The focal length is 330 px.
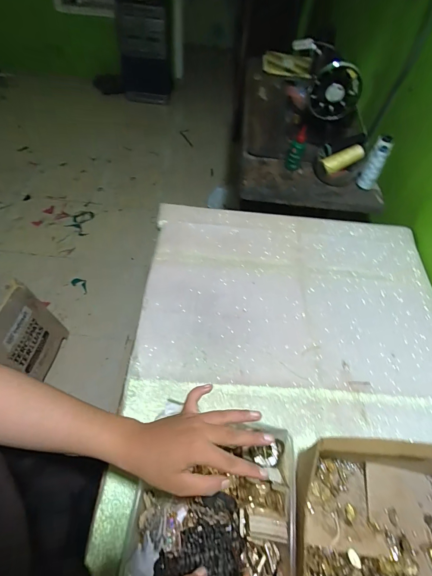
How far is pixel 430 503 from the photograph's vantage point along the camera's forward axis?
45.5cm

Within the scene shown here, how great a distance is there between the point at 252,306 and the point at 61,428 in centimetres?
40.3

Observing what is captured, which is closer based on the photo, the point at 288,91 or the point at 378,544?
the point at 378,544

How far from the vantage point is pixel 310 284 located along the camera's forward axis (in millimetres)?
691

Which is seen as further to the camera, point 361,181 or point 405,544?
point 361,181

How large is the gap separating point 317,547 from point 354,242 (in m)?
0.576

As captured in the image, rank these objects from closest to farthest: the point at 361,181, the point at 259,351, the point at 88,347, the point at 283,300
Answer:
1. the point at 259,351
2. the point at 283,300
3. the point at 361,181
4. the point at 88,347

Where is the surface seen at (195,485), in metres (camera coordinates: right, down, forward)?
(-0.021, 0.199, 0.329)

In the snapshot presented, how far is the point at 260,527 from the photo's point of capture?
0.391 meters

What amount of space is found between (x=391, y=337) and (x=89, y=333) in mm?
1159

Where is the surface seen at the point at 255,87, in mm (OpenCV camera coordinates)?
(133, -675, 1098)

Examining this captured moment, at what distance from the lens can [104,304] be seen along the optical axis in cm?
147.6

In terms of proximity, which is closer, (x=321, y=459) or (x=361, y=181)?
(x=321, y=459)

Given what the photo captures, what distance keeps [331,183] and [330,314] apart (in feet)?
1.336

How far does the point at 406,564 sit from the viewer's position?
0.407 m

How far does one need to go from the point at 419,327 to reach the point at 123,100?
7.952 ft

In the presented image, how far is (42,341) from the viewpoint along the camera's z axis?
119.2 cm

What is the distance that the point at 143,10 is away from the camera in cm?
187.4

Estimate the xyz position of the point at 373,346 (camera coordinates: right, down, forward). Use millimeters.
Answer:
(293, 110, 608)

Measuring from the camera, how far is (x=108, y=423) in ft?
1.143

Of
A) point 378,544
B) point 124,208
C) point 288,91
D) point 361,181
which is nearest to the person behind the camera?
point 378,544

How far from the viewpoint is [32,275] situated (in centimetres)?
152.3

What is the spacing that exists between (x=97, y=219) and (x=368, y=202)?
4.493 feet
